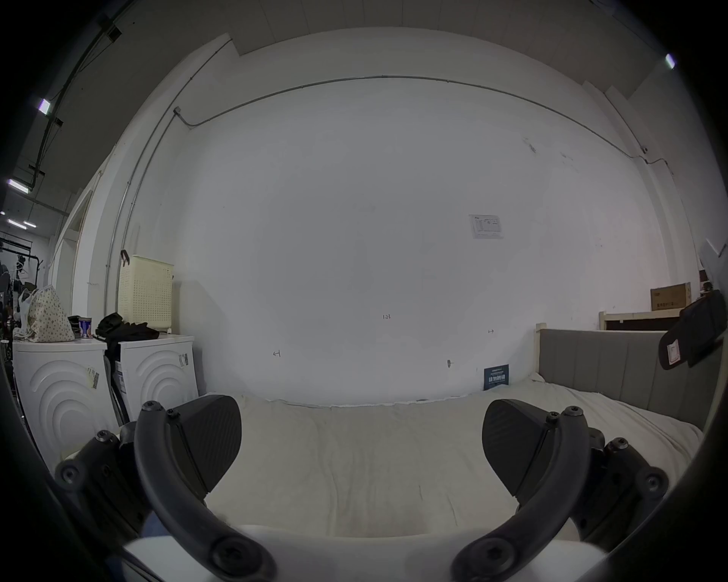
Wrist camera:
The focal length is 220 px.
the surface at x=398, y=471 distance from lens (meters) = 0.47
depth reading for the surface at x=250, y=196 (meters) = 1.29
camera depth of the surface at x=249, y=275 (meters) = 1.23
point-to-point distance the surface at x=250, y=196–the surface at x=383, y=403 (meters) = 1.59
